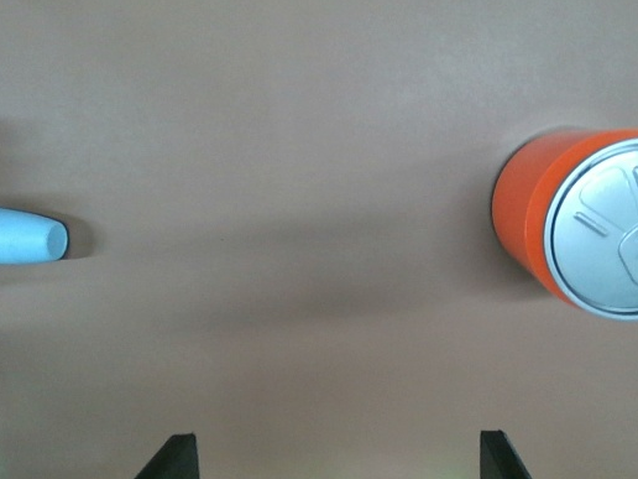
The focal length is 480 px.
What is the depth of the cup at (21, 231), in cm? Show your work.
Actual span ≈ 6.9 cm
Edge pixels: (21, 211), (21, 264)
Apparent span = 264 − 211 = 53 px
Depth = focal length × actual span ÷ apparent span = 480 × 6.9 ÷ 53 = 62.5 cm
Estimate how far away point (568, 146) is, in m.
0.45
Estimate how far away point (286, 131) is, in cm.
60.8
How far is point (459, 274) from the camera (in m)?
0.64
